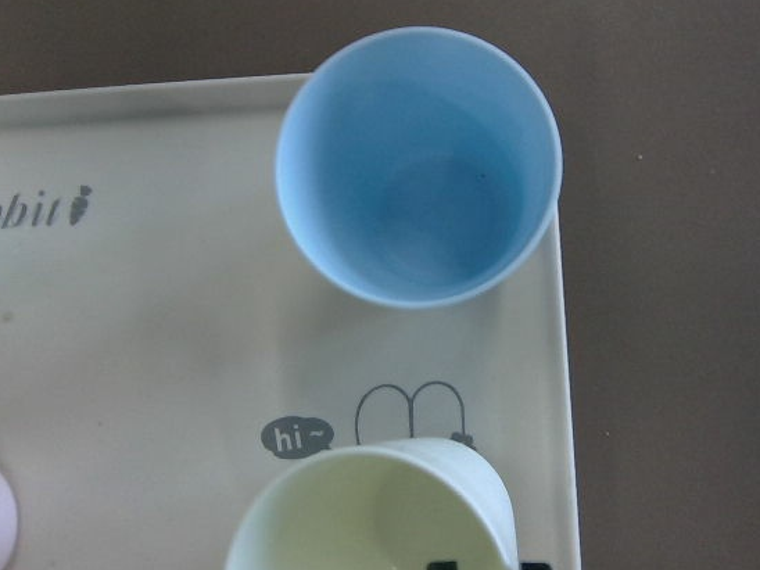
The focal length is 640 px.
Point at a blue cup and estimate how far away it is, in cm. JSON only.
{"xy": [420, 146], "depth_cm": 24.4}
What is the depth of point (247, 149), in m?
0.26
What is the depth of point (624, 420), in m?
0.24
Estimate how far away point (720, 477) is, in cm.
23.5
